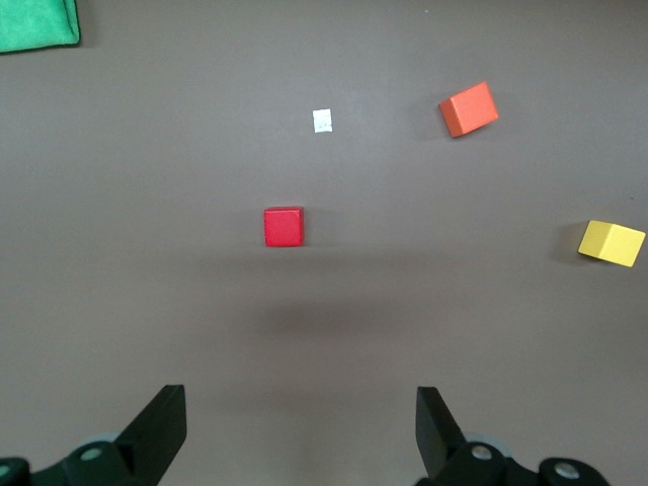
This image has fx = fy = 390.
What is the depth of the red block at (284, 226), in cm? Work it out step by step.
Physical span ≈ 5.2 cm
Edge pixels: (264, 226), (303, 226)
Apparent span = 303 - 264 = 39 px
Depth = focal length * physical span / apparent span = 390 * 5.2 / 39 = 52.0 cm
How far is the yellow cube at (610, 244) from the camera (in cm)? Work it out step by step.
Physical span ≈ 5.1 cm
Edge pixels: (606, 260), (617, 224)
Apparent span = sqrt((617 - 606)^2 + (260 - 224)^2) = 38 px
Depth = focal length * physical span / apparent span = 390 * 5.1 / 38 = 52.3 cm
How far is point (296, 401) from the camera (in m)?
0.630
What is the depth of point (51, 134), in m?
0.548
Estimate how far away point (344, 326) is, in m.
0.605
